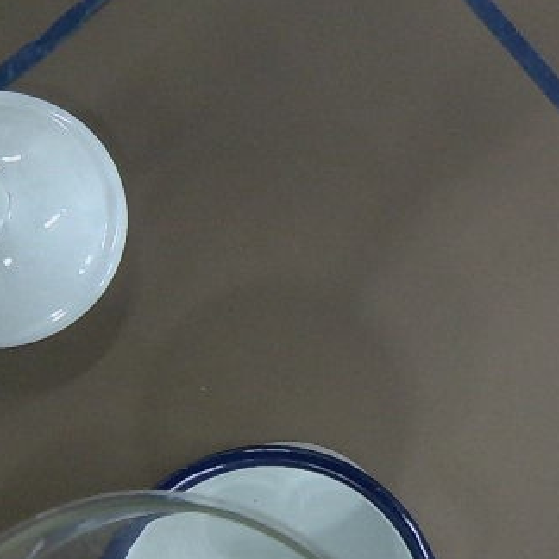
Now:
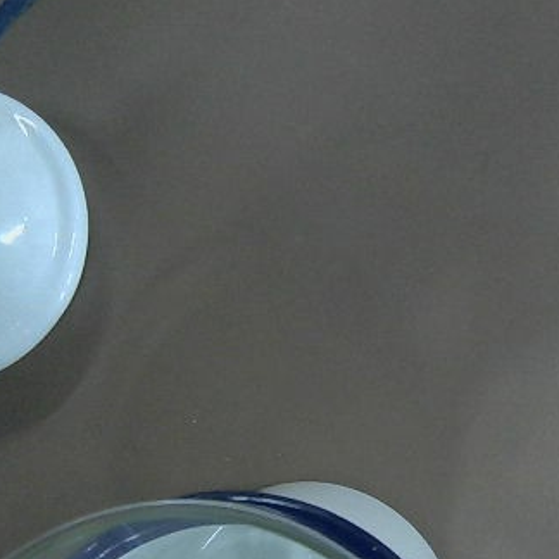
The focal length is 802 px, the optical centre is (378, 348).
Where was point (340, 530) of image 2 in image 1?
[352, 477]
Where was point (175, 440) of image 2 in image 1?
[188, 403]
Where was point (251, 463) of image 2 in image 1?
[250, 424]
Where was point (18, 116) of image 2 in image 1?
[73, 127]
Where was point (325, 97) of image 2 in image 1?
[327, 137]
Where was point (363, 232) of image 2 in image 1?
[350, 248]
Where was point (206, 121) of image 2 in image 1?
[228, 146]
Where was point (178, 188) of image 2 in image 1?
[202, 199]
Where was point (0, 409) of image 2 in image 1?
[40, 368]
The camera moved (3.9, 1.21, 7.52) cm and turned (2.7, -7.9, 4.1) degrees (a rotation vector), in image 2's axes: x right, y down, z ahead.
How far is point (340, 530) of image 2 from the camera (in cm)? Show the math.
Same point in image 1: (352, 477)
Lens distortion: small
Corrected for the turn = (352, 477) rotated by (-2.7, 7.9, -4.1) degrees = (474, 515)
Disparity in x = 474 - 340 = 134 px
Pixels from centre = 474 - 378 = 96 px
Depth = (focal length * move right - pixels from centre * move ahead) / disparity = (802 * 3.9 - 96 * 7.52) / 134 = (3127.8 - 721.92) / 134 = 2405.88 / 134 = 18.0 cm
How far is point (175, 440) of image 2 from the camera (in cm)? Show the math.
Same point in image 1: (188, 403)
Lens distortion: small
Corrected for the turn = (188, 403) rotated by (-2.7, 7.9, -4.1) degrees = (307, 449)
Disparity in x = 307 - 175 = 132 px
Pixels from centre = 307 - 378 = -71 px
Depth = (focal length * move right - pixels from centre * move ahead) / disparity = (802 * 3.9 - (-71) * 7.52) / 132 = (3127.8 - (-533.92)) / 132 = 3661.72 / 132 = 27.7 cm
